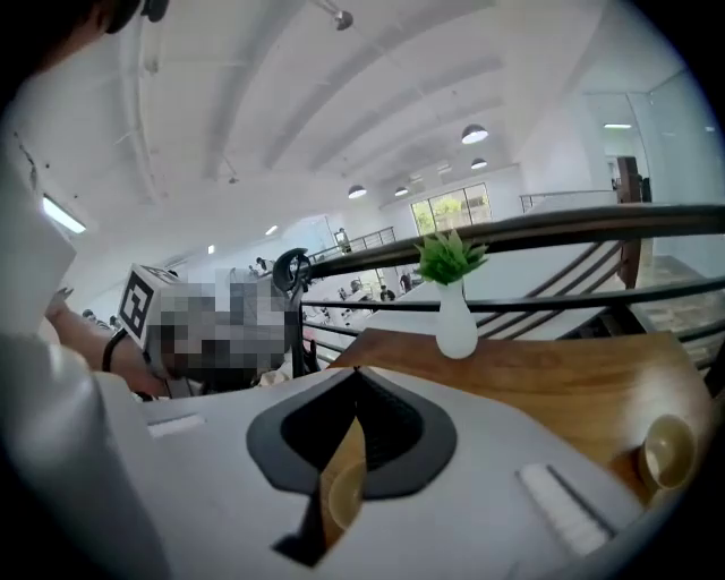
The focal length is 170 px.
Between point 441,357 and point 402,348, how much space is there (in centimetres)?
12.4

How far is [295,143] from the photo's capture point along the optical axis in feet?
10.609

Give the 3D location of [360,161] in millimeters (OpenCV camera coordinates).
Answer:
(72, -3933, 4799)

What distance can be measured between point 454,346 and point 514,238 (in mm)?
303

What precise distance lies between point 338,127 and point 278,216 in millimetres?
2831

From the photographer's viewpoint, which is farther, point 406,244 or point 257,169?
point 257,169

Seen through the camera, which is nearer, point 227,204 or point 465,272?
point 465,272

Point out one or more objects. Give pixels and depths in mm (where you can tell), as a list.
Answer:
- bowl [341, 488]
- green plant [455, 330]: 365 mm

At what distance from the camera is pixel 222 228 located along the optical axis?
349.9 centimetres

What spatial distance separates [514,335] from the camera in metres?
1.605

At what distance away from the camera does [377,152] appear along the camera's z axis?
14.672 feet

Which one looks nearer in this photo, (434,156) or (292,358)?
(292,358)

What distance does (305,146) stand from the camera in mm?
3485

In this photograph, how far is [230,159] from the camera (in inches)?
106.34

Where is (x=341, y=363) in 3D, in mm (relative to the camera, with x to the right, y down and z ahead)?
(-56, 259, 535)

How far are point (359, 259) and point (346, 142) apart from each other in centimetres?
480.4

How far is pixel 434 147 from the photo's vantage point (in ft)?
14.749

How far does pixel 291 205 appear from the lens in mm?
4595
